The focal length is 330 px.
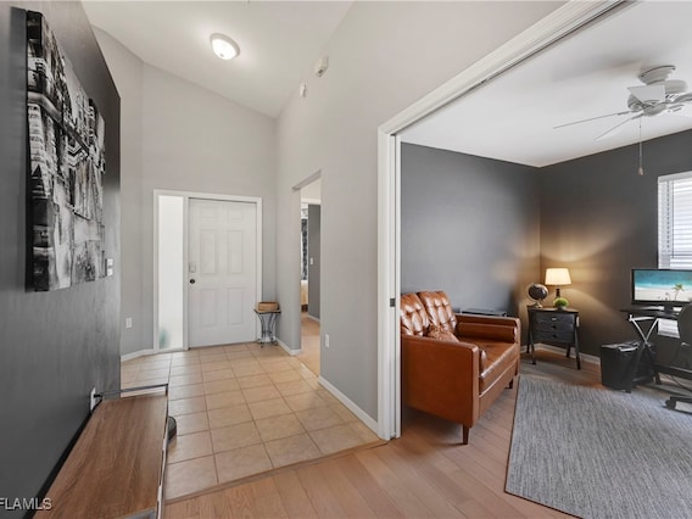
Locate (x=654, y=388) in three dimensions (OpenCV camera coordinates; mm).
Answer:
(3020, 1255, 3093)

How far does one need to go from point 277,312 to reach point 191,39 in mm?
3385

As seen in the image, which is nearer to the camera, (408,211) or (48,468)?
(48,468)

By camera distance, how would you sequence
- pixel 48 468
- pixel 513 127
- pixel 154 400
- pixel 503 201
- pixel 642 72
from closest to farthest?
pixel 48 468
pixel 154 400
pixel 642 72
pixel 513 127
pixel 503 201

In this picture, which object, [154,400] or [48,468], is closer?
[48,468]

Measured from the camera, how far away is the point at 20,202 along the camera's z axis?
99 cm

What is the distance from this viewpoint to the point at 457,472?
75.3 inches

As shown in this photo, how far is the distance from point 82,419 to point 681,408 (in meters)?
4.18

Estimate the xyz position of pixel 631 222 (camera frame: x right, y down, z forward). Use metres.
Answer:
(3.36, -0.44, 3.73)

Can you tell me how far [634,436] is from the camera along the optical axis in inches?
88.7

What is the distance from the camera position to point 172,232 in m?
4.53

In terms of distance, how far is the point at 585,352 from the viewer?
4.12 meters

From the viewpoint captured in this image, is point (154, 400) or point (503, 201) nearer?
point (154, 400)

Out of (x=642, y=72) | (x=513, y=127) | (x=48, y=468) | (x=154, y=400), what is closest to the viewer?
(x=48, y=468)

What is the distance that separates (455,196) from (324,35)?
7.44ft

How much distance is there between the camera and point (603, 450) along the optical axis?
2.11m

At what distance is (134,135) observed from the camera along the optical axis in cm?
419

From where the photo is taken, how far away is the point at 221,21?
124 inches

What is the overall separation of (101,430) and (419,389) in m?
1.85

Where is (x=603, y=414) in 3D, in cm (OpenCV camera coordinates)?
(209, 126, 258)

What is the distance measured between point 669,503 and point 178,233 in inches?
203

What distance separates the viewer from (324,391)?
3129 mm

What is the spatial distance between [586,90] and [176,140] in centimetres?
463
